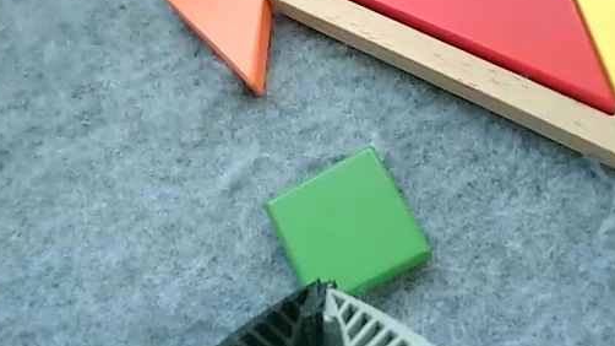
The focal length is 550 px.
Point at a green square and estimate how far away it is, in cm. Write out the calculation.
Location: (349, 221)
Endpoints: (289, 259), (403, 200)
Size in pixels = sqrt((403 - 289)^2 + (259 - 200)^2) = 128 px
Real size: about 3.5 cm
Distance from the camera = focal length * real size / size in pixels = 550 * 3.5 / 128 = 15.0 cm
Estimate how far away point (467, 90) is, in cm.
16.0
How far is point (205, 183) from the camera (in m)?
0.172
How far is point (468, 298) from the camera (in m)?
0.149
